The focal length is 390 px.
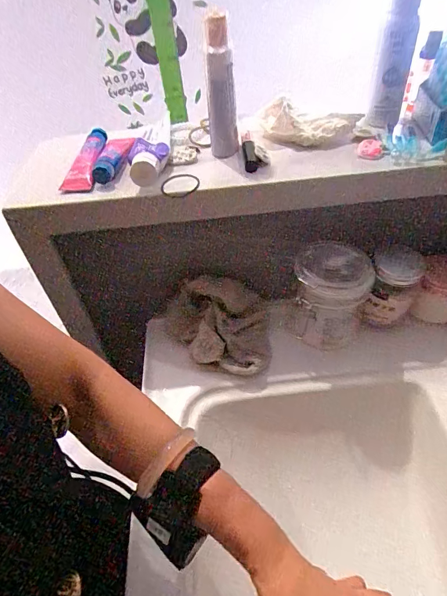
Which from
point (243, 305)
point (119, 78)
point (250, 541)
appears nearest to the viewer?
point (250, 541)

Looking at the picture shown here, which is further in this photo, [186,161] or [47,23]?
[47,23]

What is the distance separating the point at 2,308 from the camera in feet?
0.905

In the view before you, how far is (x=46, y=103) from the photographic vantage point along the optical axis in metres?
1.509

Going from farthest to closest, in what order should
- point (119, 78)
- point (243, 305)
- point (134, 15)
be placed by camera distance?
point (119, 78) → point (134, 15) → point (243, 305)

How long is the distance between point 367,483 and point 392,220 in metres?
0.336

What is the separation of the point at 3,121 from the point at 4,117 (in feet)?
0.058

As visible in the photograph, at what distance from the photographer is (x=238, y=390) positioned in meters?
0.511

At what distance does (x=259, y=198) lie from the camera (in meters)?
0.444

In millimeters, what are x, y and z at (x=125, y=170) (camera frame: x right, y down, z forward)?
(-113, -147, 454)

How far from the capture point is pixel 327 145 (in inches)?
18.69

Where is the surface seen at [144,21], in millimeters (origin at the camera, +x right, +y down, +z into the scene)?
(-272, -956, 1366)

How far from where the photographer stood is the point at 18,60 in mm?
1459

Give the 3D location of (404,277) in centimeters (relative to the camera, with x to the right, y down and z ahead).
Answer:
(22.2, -2.4, 48.2)

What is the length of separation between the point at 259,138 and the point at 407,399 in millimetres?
382

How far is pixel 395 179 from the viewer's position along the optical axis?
17.32 inches

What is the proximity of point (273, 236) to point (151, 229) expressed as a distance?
147mm

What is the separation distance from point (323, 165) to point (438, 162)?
0.411ft

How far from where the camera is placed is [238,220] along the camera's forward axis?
1.517ft

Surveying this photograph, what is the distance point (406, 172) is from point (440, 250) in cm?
10.9

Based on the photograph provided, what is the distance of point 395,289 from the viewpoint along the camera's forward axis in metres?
0.493

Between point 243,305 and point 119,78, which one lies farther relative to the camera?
point 119,78

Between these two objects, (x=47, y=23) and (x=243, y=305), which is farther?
(x=47, y=23)
